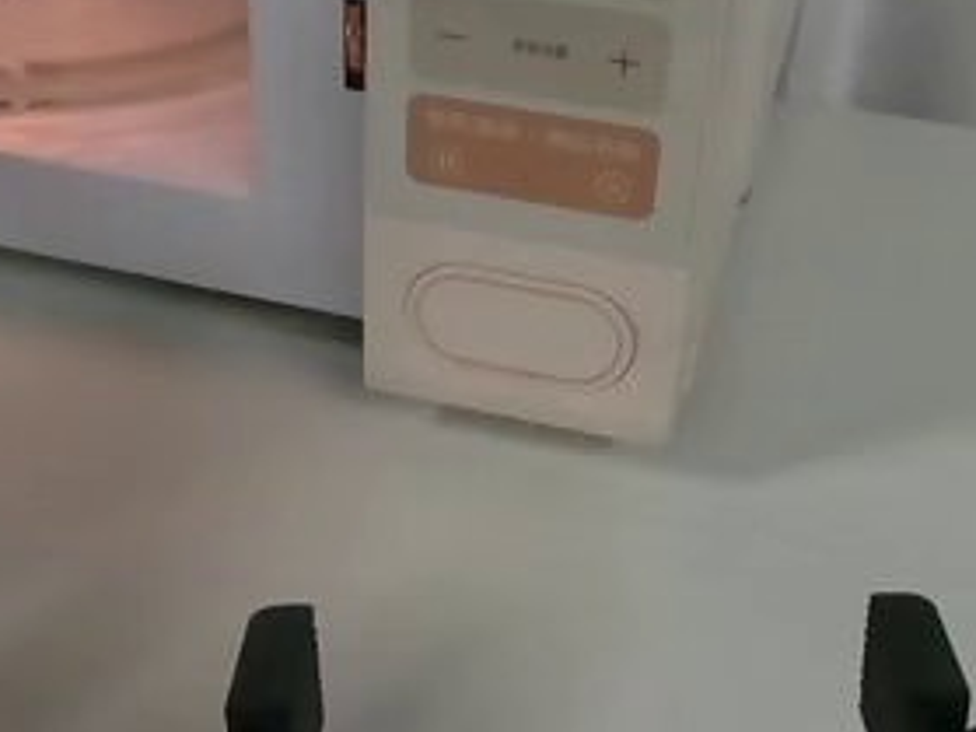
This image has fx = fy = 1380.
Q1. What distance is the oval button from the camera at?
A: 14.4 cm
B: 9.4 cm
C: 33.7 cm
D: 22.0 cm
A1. C

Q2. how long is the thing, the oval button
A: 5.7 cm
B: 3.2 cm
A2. A

